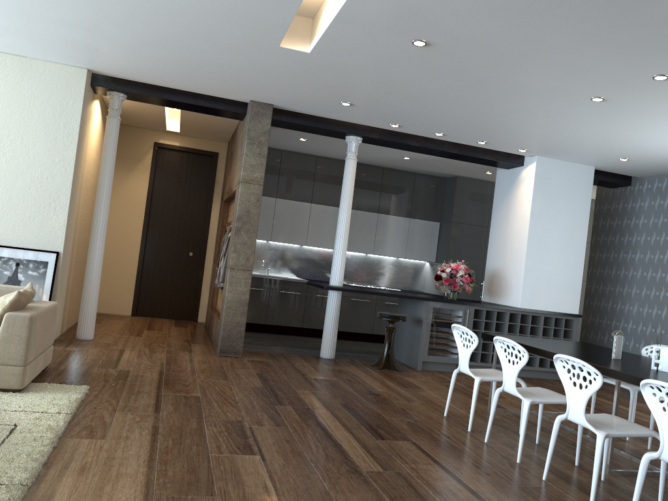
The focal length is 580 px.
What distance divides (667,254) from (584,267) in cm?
292

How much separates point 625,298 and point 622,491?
5.33 meters

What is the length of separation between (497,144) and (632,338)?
3422 mm

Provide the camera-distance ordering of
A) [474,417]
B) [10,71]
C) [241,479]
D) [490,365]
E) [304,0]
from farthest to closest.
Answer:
[490,365] > [10,71] > [474,417] > [304,0] > [241,479]

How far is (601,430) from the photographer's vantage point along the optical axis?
11.1ft

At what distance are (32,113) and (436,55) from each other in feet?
14.0

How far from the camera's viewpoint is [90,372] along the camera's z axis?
5.13 metres

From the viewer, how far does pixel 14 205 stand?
20.0 ft

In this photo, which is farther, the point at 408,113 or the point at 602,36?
the point at 408,113

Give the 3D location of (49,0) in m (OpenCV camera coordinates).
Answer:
(-2.24, -1.96, 4.55)

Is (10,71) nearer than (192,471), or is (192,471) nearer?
(192,471)

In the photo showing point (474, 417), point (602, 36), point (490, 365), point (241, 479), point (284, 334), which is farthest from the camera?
point (284, 334)

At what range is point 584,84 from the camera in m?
4.94

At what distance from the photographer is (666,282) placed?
25.3 feet

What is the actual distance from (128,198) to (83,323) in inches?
119

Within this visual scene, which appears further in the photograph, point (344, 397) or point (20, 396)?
point (344, 397)

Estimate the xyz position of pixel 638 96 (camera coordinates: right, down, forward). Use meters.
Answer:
(2.67, -1.35, 5.08)

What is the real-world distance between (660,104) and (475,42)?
206 centimetres

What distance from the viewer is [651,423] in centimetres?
482

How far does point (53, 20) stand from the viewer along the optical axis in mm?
4965

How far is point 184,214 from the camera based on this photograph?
948cm

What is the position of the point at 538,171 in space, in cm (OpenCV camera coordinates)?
(275, -106, 779)

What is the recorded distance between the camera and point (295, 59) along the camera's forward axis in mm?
5202
